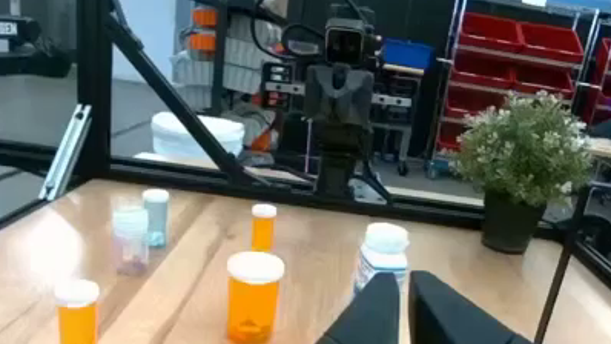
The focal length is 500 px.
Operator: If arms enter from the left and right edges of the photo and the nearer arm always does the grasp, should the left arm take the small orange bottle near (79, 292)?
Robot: yes
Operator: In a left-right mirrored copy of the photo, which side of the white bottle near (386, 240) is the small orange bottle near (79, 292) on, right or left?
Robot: right
